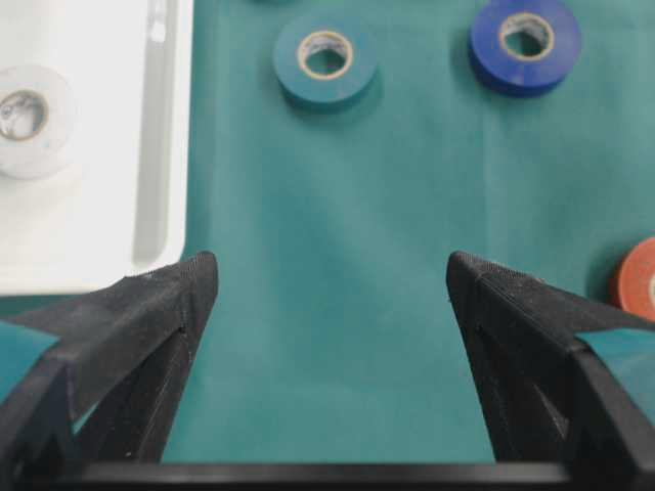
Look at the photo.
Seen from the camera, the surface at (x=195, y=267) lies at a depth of 0.151 metres.
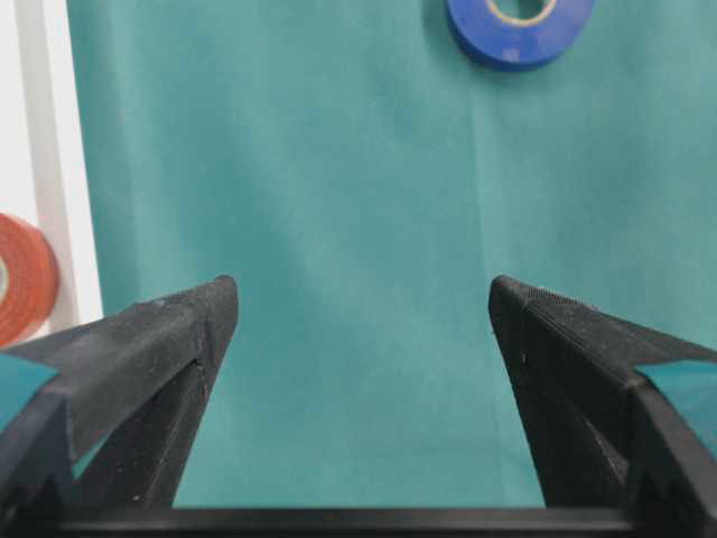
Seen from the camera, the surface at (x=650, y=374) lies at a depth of 0.098 metres.
